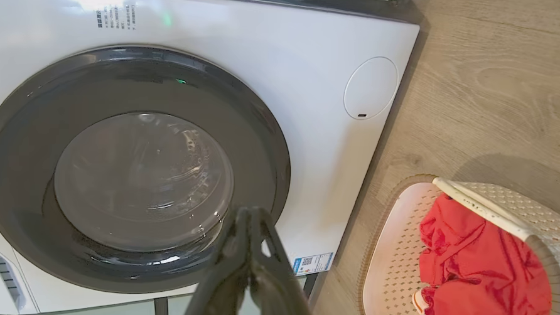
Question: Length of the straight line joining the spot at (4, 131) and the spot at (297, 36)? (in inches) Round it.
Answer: approx 17 inches

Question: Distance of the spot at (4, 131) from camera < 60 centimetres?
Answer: Yes.

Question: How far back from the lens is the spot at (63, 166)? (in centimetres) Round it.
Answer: Somewhere near 45 centimetres.

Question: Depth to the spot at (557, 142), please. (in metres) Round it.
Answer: Close to 0.41 metres.

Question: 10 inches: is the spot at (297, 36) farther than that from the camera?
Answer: Yes.

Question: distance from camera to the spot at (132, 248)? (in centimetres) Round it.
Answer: I'd say 58 centimetres.

